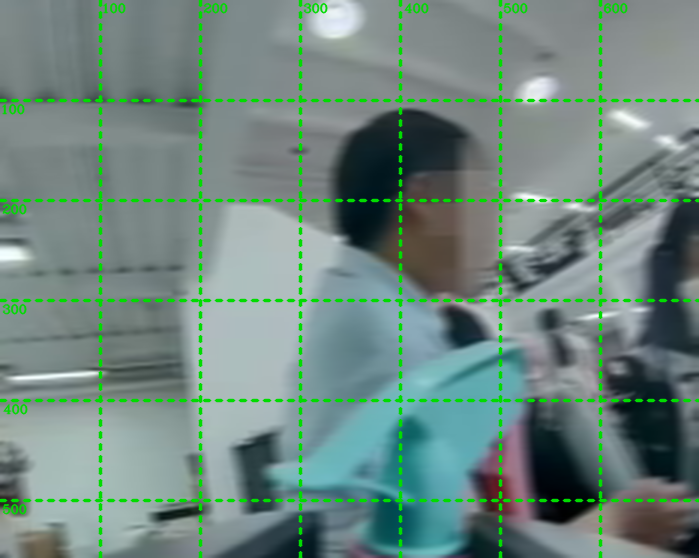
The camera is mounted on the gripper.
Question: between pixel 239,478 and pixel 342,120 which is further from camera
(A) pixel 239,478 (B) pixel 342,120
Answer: (B) pixel 342,120

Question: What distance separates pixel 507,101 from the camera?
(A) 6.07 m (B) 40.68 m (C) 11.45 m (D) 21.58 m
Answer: (A) 6.07 m

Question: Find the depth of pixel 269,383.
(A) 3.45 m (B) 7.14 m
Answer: (A) 3.45 m

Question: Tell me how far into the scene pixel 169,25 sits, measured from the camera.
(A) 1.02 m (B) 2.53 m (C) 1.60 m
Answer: (C) 1.60 m

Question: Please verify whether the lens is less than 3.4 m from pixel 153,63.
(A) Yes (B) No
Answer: (A) Yes

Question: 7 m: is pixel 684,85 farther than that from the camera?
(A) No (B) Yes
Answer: (A) No

